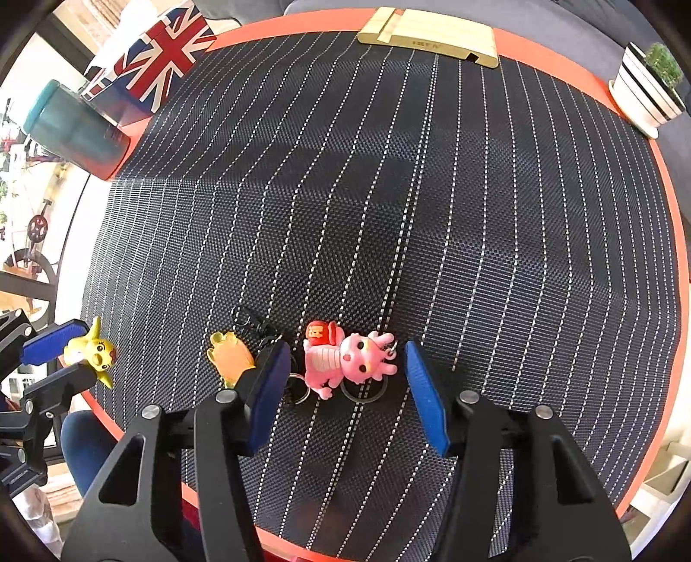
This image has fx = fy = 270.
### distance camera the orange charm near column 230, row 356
About 12.9 centimeters

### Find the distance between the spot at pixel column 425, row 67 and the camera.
About 15.9 centimeters

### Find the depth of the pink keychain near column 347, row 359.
About 11.6 centimeters

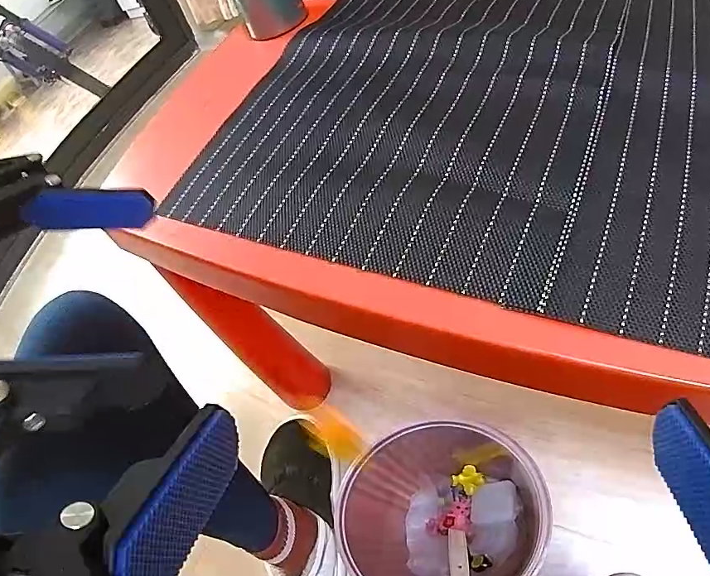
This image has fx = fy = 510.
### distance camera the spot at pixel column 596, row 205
About 25.9 centimeters

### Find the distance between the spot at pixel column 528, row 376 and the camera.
About 24.8 centimeters

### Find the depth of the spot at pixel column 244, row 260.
About 32.5 centimeters

